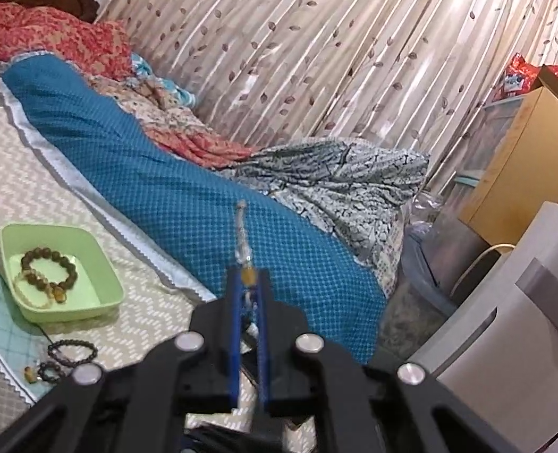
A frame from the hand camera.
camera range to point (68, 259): 442 millimeters
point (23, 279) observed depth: 358 millimeters
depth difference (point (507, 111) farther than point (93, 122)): 144 millimeters
